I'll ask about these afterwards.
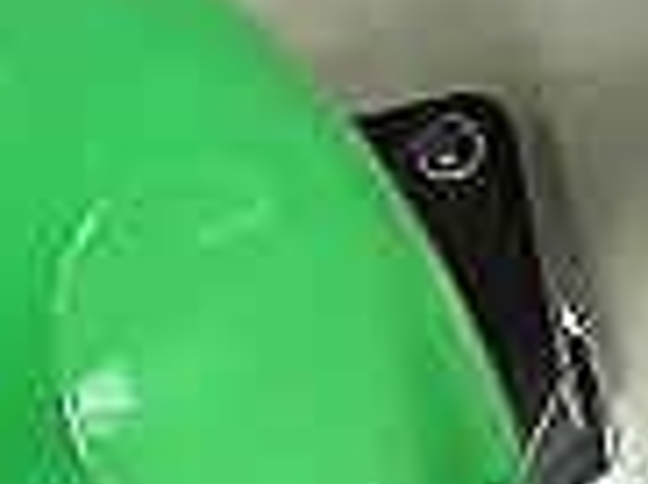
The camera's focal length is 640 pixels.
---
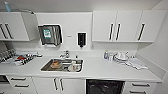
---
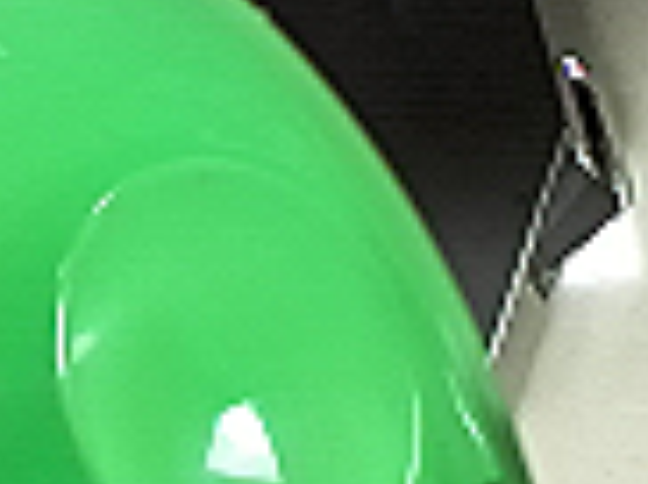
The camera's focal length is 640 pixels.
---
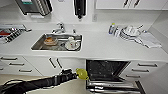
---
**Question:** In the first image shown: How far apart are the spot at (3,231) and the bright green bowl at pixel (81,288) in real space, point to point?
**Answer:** 2.6cm.

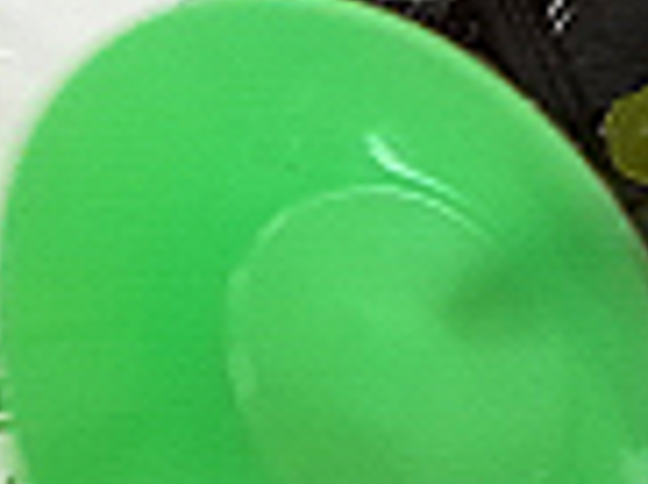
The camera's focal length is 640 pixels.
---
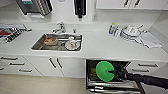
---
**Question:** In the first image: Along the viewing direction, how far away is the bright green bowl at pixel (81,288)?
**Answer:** 18.3cm.

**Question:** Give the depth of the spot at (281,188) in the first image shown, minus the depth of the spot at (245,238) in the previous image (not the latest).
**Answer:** -3.0cm.

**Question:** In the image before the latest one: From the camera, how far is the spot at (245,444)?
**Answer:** 18.8cm.

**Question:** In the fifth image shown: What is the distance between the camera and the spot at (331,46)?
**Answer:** 14.3cm.

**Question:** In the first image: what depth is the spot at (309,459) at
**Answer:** 16.7cm.

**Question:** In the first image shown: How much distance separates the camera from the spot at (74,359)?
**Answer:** 18.6cm.

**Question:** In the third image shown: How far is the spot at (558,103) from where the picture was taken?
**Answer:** 44.7cm.

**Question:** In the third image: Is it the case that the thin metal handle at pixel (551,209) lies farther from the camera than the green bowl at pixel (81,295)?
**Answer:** Yes.

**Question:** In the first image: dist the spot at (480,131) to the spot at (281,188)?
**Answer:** 44.9cm.

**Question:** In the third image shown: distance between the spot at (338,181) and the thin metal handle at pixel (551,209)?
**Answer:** 37.0cm.

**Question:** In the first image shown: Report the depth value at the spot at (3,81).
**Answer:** 16.5cm.

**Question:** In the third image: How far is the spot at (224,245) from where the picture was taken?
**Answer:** 17.1cm.

